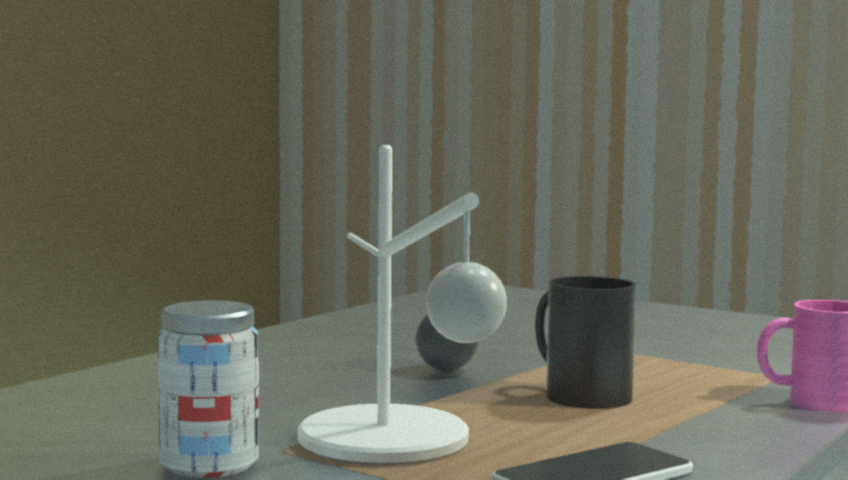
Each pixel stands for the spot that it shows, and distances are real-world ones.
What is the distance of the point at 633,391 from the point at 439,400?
19.8 centimetres

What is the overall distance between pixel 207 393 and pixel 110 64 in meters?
3.775

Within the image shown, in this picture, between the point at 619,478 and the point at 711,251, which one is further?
the point at 711,251

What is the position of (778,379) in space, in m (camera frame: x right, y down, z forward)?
(0.339, 0.133, 1.180)

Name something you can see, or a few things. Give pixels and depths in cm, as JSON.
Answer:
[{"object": "ball", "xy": [466, 302], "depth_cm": 84.1}]

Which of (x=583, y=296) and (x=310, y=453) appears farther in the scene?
(x=583, y=296)

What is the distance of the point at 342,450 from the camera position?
3.209 ft

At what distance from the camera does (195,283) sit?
16.304 feet

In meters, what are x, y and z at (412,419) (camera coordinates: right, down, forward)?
(-0.010, 0.154, 1.059)

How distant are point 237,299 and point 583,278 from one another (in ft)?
13.431

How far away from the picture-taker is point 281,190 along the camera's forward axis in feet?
17.653

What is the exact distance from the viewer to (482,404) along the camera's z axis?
1.167 metres

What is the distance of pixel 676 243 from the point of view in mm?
4447

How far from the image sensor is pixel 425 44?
492.2 cm

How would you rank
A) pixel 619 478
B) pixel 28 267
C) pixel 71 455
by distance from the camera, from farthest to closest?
1. pixel 28 267
2. pixel 71 455
3. pixel 619 478

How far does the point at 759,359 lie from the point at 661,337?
32.0cm

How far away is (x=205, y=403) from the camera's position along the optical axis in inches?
36.55

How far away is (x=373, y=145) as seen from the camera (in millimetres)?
5102
